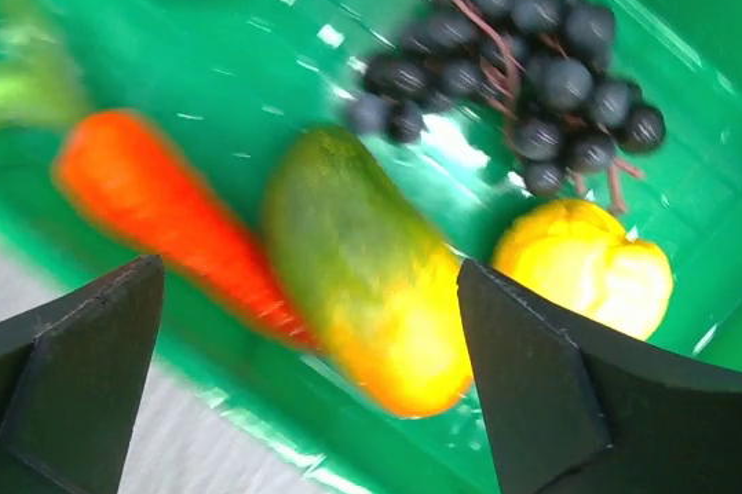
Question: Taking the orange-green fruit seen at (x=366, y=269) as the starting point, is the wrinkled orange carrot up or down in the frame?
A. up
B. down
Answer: A

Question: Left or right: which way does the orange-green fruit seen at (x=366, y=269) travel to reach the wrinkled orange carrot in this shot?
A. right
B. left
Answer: B

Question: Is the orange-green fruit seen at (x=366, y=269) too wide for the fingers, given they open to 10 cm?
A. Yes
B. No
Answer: B

